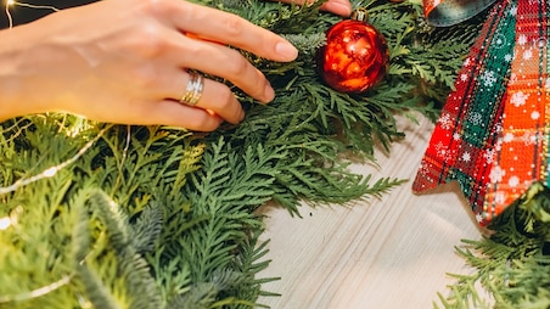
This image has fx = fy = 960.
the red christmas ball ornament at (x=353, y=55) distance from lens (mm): 666
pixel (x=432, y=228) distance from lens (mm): 681
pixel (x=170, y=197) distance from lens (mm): 644
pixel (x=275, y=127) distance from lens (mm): 685
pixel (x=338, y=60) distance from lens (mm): 669
